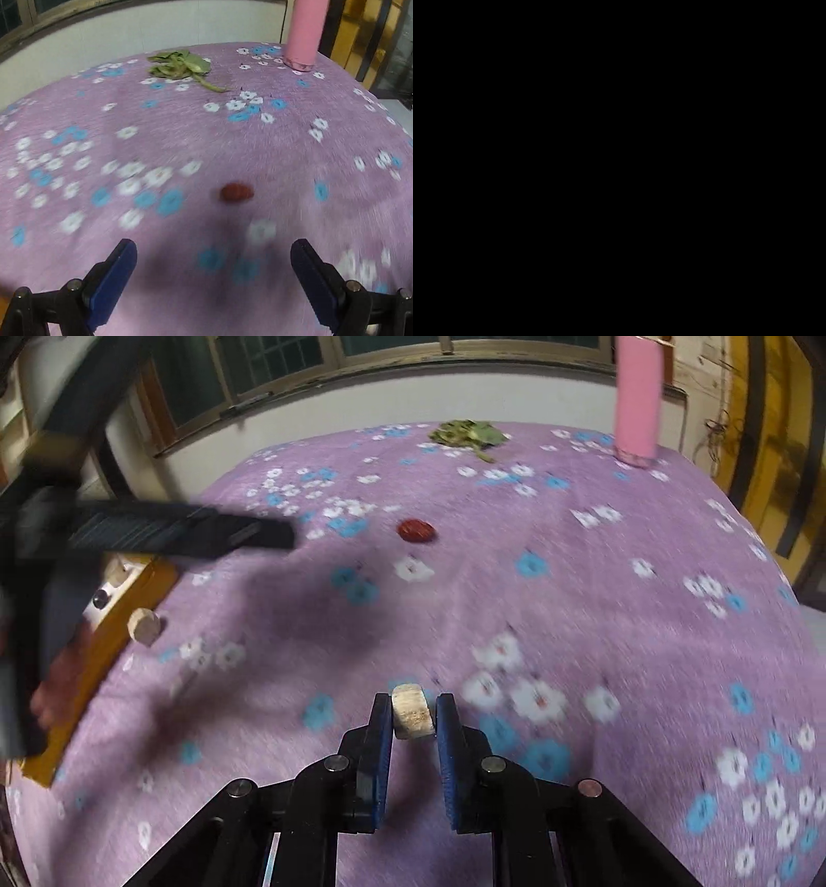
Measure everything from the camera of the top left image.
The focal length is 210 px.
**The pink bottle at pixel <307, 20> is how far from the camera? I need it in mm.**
about 282 mm

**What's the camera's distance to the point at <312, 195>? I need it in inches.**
about 7.6 in

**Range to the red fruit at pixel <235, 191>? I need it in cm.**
about 18.2 cm

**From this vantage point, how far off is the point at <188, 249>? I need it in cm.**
about 16.2 cm

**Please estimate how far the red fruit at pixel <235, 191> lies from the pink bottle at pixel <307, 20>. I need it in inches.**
about 13.7 in

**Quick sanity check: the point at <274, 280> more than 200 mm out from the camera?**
no

